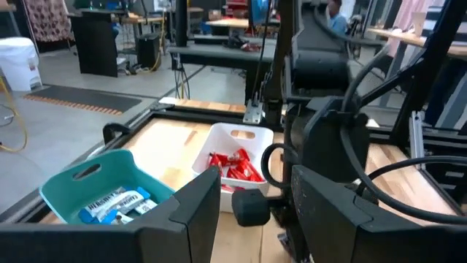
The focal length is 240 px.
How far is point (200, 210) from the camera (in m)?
0.069
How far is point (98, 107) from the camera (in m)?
2.846
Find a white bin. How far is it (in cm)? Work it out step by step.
Position in the image: (18, 55)
Edge pixels: (15, 37), (23, 91)
Size in pixels = √((23 − 15)² + (91 − 37)²) = 55 px
Actual size ≈ 68.9 cm
Depth = focal length × actual size / size in pixels = 240 × 68.9 / 55 = 300.7 cm
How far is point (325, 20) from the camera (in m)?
0.303
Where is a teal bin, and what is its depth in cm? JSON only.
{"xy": [85, 183], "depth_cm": 39.7}
